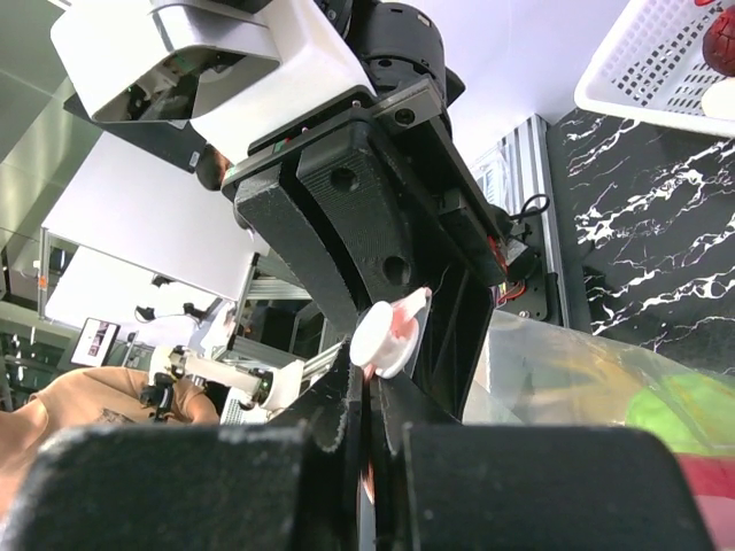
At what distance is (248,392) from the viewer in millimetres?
1137

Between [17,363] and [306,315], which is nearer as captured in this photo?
[306,315]

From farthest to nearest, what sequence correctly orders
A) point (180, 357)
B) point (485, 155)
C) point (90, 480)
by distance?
point (180, 357) > point (485, 155) > point (90, 480)

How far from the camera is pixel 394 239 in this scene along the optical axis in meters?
0.13

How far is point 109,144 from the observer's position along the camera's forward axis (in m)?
2.16

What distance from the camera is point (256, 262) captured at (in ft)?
8.36

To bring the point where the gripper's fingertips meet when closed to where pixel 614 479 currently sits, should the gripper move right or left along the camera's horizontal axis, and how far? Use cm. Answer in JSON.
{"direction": "right", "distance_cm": 1.9}

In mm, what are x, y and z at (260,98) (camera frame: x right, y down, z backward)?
(-35, -56, -138)

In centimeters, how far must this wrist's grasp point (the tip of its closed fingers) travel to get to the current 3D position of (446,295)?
3.6

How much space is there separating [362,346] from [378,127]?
6.3cm

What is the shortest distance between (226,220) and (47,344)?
7.555ft

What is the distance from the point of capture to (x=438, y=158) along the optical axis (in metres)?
0.15

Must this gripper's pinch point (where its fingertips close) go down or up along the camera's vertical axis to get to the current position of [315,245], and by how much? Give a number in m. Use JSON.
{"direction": "up", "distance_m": 0.030}

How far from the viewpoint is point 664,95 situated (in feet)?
1.89

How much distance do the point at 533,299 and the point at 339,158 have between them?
56.4 cm

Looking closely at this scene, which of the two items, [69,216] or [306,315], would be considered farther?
[306,315]

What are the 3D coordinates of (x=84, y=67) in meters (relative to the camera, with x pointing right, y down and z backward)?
(-0.070, -0.052, -0.108)

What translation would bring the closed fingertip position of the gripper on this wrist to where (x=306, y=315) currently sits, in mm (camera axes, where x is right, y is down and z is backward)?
(-420, 203, -2735)

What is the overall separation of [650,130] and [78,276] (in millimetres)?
2979

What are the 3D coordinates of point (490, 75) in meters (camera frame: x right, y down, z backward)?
(0.202, -0.348, -0.758)

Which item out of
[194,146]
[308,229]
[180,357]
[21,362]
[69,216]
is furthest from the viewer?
[21,362]

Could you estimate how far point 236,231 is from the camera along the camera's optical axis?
2464 millimetres

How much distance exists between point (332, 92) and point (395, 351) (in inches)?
3.14

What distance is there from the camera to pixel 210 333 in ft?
8.34

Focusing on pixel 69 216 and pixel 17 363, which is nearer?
pixel 69 216

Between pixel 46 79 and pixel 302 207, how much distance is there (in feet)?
11.94

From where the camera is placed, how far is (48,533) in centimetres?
2.9
